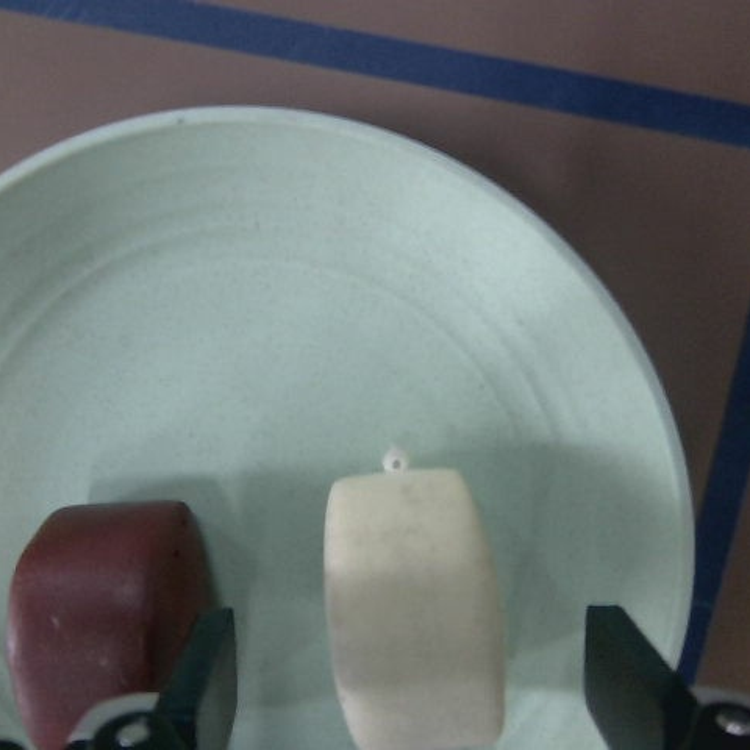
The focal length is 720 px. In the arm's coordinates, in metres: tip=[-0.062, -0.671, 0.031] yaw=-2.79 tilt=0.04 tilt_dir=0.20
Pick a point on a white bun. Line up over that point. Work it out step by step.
White bun: pixel (410, 600)
Going straight down, the gripper lands at: (407, 636)
Gap right in the picture ≈ 0.000 m
Gap up in the picture ≈ 0.013 m
Picture right, in the arm's axes = (cos(yaw), sin(yaw)) = (cos(-2.79), sin(-2.79)) = (-0.939, -0.344)
Picture up, in the arm's axes = (-sin(yaw), cos(yaw)) = (0.344, -0.939)
Move = gap right × picture right + gap up × picture up = 0.000 × (-0.939, -0.344) + 0.013 × (0.344, -0.939) = (0.004, -0.012) m
Goal = tip + move = (-0.062, -0.671) + (0.004, -0.012) = (-0.058, -0.683) m
Length of the move = √(0.004² + (-0.012)²) = 0.013 m
Lined up to begin with (within 0.02 m)? 0.013 < 0.02, so yes
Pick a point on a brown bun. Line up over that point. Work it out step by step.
Brown bun: pixel (105, 600)
Going straight down, the gripper lands at: (407, 636)
Gap right in the picture ≈ -0.064 m
Gap up in the picture ≈ 0.013 m
Picture right, in the arm's axes = (cos(yaw), sin(yaw)) = (cos(-2.79), sin(-2.79)) = (-0.939, -0.344)
Picture up, in the arm's axes = (-sin(yaw), cos(yaw)) = (0.344, -0.939)
Move = gap right × picture right + gap up × picture up = -0.064 × (-0.939, -0.344) + 0.013 × (0.344, -0.939) = (0.065, 0.010) m
Goal = tip + move = (-0.062, -0.671) + (0.065, 0.010) = (0.003, -0.661) m
Length of the move = √(0.065² + 0.010²) = 0.066 m
Lined up to begin with (within 0.02 m)? 0.066 ≥ 0.02, so no
